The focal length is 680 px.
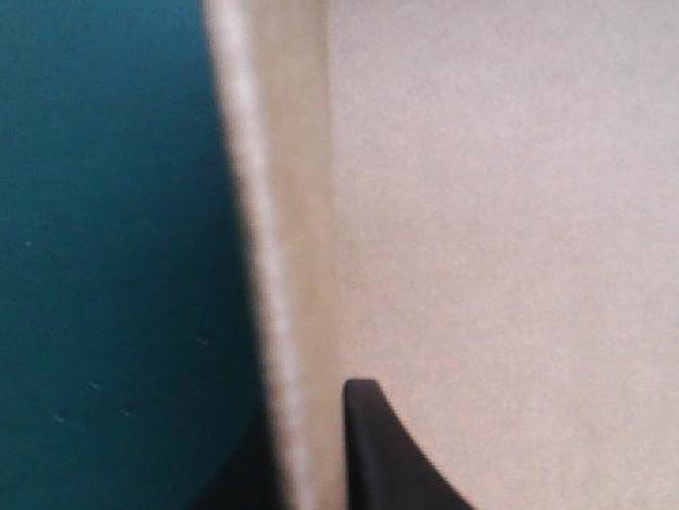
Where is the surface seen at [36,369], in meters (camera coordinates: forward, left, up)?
(0.165, 0.073, -0.028)

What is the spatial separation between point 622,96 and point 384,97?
5.2cm

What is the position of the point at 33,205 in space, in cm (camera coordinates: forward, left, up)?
(15.2, 6.8, 1.1)

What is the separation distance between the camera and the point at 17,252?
155mm

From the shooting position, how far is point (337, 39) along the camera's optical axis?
0.14 m

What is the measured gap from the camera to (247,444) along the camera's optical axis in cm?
9.3

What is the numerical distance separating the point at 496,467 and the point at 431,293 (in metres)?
0.05

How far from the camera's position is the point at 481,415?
0.557 feet

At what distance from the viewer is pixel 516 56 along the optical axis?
0.15 meters

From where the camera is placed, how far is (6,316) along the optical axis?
160 mm

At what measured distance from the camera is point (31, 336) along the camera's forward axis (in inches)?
6.38

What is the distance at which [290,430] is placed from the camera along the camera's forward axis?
0.316 feet

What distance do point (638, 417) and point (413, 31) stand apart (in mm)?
108

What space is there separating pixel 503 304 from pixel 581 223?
0.083 feet

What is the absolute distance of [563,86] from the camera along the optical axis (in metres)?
0.15

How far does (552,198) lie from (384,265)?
0.133ft

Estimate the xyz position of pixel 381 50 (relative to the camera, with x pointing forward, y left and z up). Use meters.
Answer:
(0.146, -0.009, 0.044)

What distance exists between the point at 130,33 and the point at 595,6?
97 millimetres
